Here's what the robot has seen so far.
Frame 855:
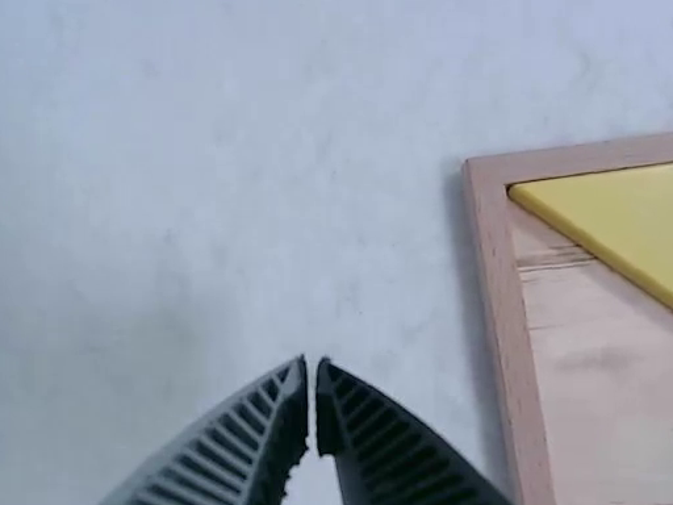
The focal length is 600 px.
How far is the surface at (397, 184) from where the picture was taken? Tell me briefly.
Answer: Approximately 18 centimeters.
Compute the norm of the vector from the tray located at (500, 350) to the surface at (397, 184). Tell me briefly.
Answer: It comes to 6 centimeters.
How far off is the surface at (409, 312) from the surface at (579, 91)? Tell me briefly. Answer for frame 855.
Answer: I get 8 centimeters.
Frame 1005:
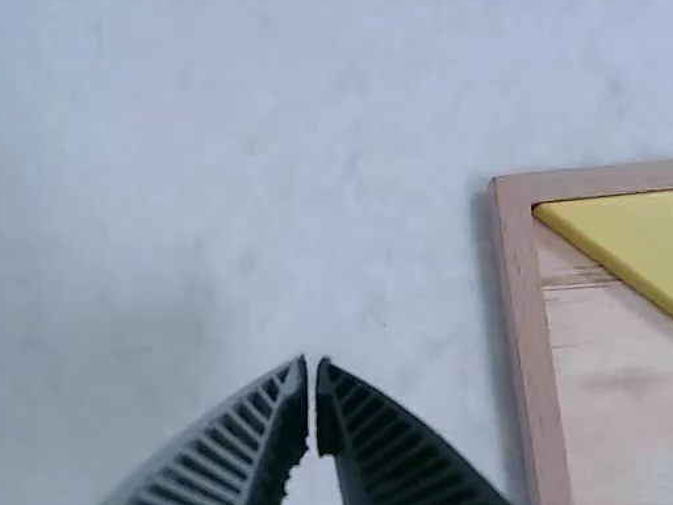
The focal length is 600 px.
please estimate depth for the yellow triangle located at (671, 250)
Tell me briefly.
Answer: The camera is 17 centimeters from the yellow triangle located at (671, 250).
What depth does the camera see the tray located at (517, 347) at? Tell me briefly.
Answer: The camera is 17 centimeters from the tray located at (517, 347).
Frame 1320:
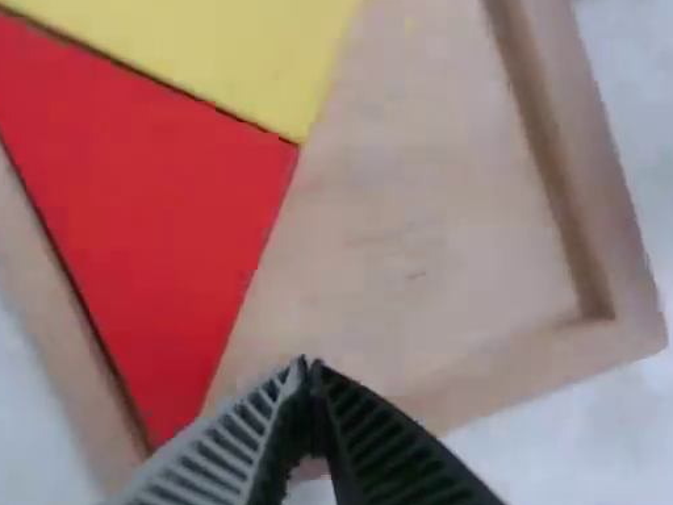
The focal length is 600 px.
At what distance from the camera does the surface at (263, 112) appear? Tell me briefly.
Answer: I'd estimate 11 centimeters.
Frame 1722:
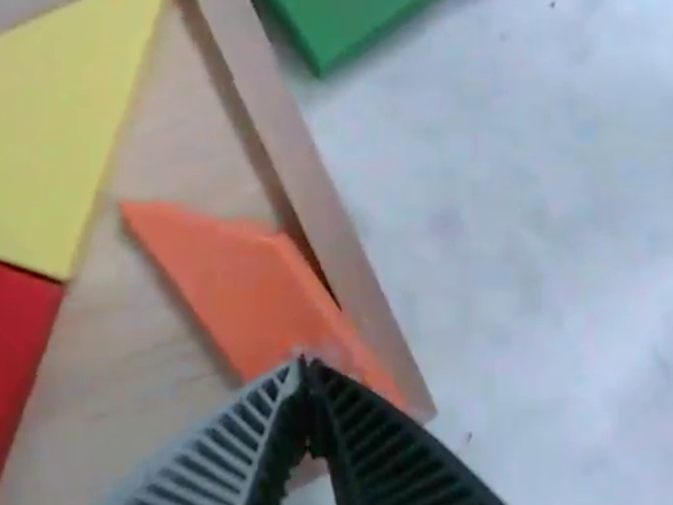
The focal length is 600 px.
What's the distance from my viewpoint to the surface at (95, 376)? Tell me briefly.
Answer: Close to 13 centimeters.
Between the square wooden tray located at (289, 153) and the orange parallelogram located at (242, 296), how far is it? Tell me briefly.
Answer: Straight line: 3 centimeters.
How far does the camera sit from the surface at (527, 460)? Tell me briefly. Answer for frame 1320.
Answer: Around 13 centimeters.
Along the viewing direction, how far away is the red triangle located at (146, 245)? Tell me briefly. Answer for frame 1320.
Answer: Roughly 11 centimeters.
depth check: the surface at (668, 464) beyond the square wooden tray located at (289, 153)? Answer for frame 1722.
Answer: yes
